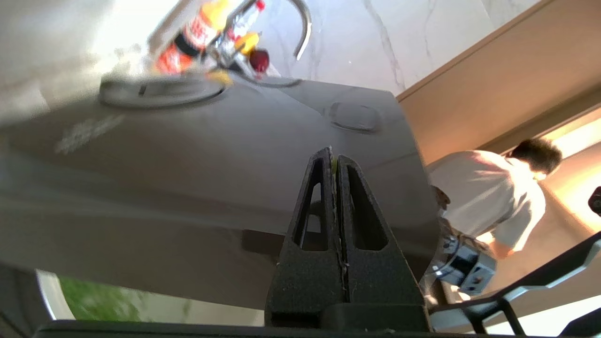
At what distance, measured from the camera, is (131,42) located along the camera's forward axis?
0.605 m

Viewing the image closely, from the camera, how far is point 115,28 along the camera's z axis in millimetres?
518

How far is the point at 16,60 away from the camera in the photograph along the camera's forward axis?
376mm

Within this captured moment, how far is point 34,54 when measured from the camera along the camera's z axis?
394 mm

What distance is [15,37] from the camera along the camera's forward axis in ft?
1.149

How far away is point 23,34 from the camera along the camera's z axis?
35.8 cm
